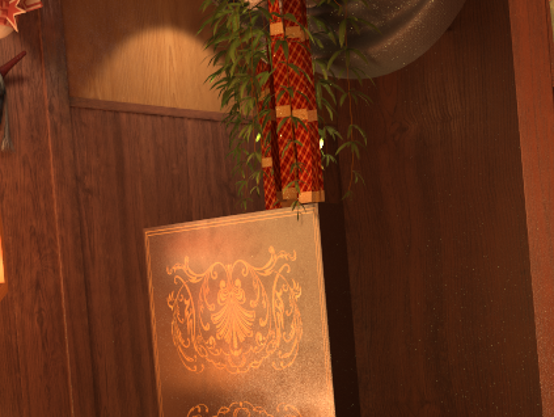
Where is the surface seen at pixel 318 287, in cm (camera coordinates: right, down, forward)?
(14, 26, 381)

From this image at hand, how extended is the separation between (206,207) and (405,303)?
1.28m

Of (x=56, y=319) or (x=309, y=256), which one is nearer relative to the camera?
(x=309, y=256)

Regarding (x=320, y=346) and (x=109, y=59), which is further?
(x=109, y=59)

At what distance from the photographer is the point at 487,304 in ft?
19.5

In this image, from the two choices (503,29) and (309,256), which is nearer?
(309,256)

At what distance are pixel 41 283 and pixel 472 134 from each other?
2384 millimetres

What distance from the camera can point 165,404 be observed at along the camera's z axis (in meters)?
4.23

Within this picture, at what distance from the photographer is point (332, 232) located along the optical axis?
12.7 feet

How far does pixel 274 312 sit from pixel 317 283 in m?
0.21

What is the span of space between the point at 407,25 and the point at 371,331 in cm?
287

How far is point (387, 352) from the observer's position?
6.38 meters

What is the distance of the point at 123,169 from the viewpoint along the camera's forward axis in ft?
17.8

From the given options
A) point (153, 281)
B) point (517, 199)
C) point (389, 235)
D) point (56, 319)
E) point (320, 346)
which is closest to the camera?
point (320, 346)

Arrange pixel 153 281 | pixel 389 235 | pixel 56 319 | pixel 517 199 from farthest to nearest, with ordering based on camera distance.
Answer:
pixel 389 235 → pixel 517 199 → pixel 56 319 → pixel 153 281

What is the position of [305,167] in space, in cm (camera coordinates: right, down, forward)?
(10, -14, 396)

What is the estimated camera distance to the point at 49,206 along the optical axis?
5.07m

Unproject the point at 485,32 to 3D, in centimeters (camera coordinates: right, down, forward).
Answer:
(107, -90, 599)

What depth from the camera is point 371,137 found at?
647 cm

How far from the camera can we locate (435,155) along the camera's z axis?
20.3 ft

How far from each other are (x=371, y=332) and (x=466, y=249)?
2.57 ft

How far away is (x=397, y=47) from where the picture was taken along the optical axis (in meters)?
3.95

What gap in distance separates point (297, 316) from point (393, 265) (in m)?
2.56
